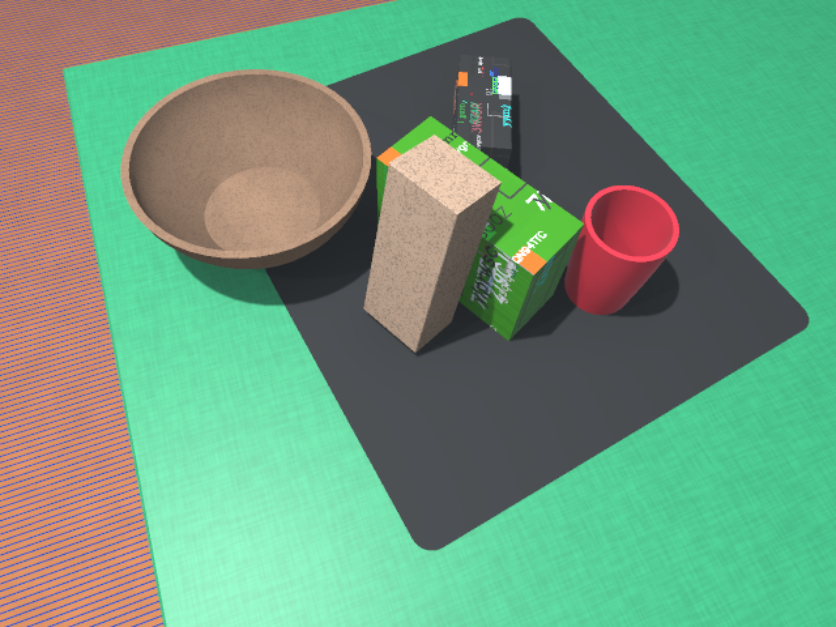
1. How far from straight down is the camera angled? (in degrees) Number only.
29
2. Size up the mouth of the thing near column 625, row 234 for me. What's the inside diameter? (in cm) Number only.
5
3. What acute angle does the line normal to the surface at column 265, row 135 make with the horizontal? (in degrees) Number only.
36
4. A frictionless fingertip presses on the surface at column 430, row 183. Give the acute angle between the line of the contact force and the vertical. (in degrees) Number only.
9
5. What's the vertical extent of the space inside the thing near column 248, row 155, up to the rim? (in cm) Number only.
6
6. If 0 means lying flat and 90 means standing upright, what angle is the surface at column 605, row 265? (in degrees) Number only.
87
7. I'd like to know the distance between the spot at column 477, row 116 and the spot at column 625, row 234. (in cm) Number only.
13
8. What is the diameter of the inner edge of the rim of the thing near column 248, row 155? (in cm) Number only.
15
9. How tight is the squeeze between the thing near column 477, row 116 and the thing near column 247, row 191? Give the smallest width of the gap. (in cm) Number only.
6
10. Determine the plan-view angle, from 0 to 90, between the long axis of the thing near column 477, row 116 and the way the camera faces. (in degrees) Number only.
1
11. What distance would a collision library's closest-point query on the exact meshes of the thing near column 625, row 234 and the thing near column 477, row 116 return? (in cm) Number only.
8
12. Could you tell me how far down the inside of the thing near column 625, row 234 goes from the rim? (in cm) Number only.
7
